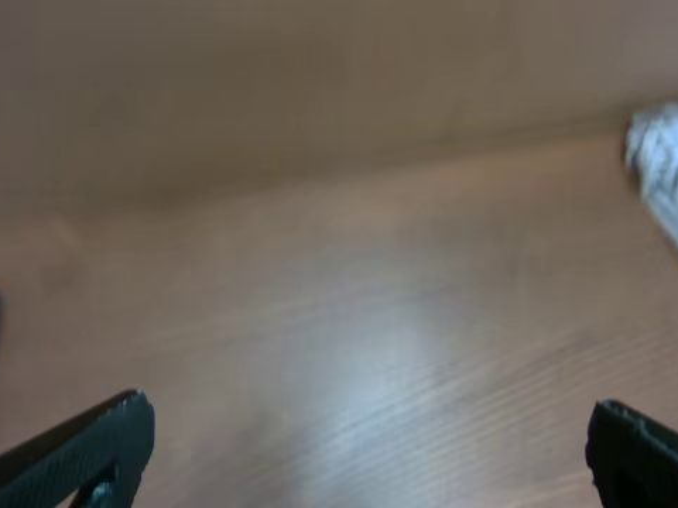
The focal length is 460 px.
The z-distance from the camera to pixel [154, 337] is 18 inches.
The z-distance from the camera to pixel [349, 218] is 21 inches.
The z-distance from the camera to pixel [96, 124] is 15 inches.
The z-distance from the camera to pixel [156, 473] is 16 inches.
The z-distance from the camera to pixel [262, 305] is 19 inches.
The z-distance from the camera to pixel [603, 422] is 3 inches.
